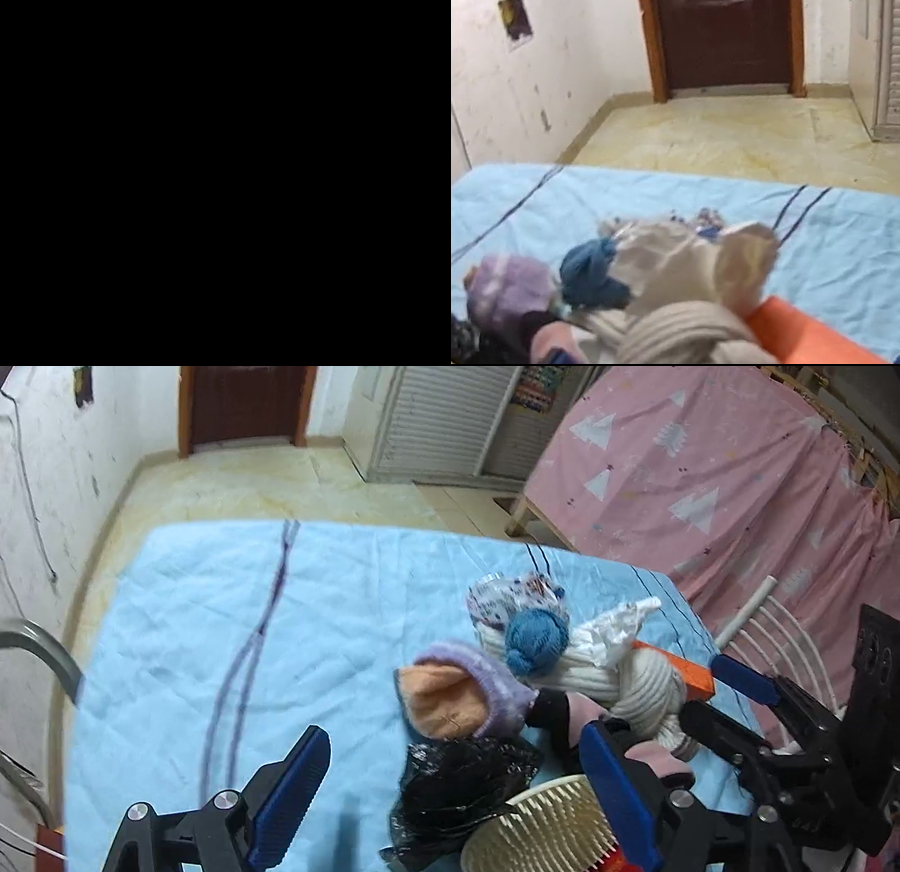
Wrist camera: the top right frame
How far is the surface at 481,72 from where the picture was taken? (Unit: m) Approx. 1.447 m.
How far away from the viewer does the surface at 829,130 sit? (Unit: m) Approx. 2.025 m.
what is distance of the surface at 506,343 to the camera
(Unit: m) Approx. 0.174 m.
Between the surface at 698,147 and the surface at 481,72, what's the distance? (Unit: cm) Approx. 104.8 cm.
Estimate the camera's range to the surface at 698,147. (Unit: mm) Approx. 2037 mm.
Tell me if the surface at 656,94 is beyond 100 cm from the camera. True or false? True.
